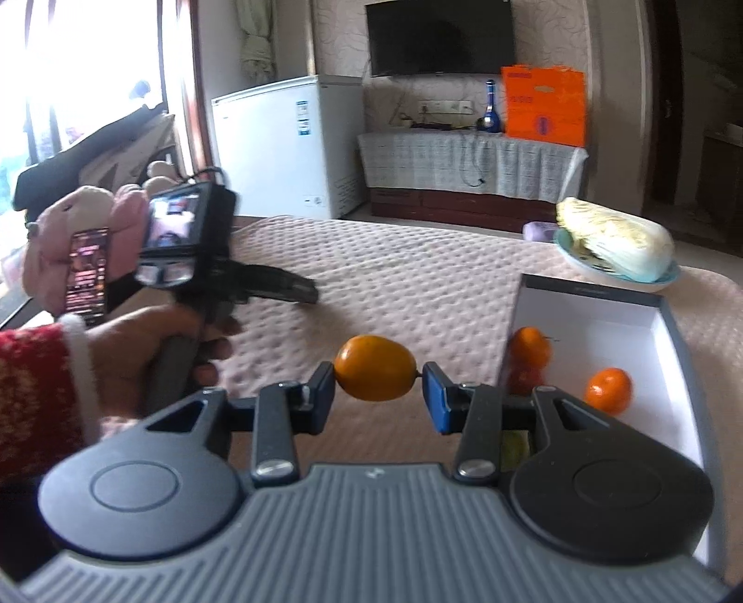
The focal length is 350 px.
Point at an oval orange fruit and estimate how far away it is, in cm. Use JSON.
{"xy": [375, 368], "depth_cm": 12.9}
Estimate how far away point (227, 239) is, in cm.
23.3
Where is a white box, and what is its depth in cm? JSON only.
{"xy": [618, 320], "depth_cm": 30.9}
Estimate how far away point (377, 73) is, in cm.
190.8
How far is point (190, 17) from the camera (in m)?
1.50
